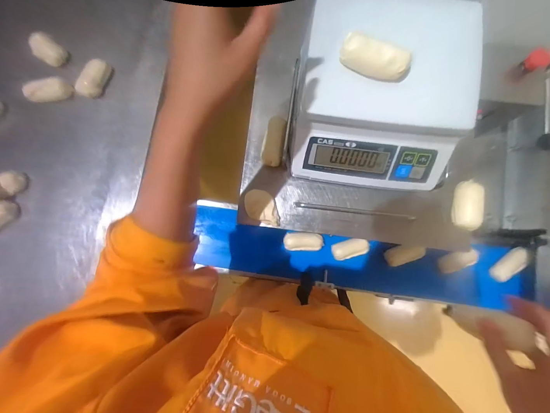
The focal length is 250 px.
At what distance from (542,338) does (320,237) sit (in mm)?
396

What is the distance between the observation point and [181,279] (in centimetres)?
27.3

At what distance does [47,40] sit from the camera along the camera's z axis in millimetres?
516

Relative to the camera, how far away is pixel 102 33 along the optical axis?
1.749 ft

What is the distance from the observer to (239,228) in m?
0.58

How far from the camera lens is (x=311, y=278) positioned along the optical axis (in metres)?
0.63

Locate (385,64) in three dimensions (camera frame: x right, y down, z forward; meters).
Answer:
(0.140, -0.179, 0.310)

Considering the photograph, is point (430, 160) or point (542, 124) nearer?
point (430, 160)

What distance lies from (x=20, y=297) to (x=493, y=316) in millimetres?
973

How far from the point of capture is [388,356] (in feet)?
0.73

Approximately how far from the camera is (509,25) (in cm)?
82.5

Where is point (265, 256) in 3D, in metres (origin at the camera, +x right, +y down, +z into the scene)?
(-0.024, 0.127, 0.624)

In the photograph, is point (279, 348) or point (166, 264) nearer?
point (279, 348)

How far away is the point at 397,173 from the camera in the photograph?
1.320ft

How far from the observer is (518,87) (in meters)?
0.53

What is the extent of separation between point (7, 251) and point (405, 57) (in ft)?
2.84

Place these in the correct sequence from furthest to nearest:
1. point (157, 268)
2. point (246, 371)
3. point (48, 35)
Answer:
point (48, 35)
point (157, 268)
point (246, 371)

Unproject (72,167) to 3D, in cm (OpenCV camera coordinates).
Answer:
(-44.0, -8.5, 53.4)

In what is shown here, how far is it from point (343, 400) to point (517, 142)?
2.615ft

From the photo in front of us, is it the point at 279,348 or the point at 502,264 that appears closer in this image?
the point at 279,348

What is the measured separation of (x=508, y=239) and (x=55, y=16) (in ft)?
3.63

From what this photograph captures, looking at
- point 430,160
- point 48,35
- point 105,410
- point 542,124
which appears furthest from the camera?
point 542,124

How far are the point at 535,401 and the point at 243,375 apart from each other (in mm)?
288
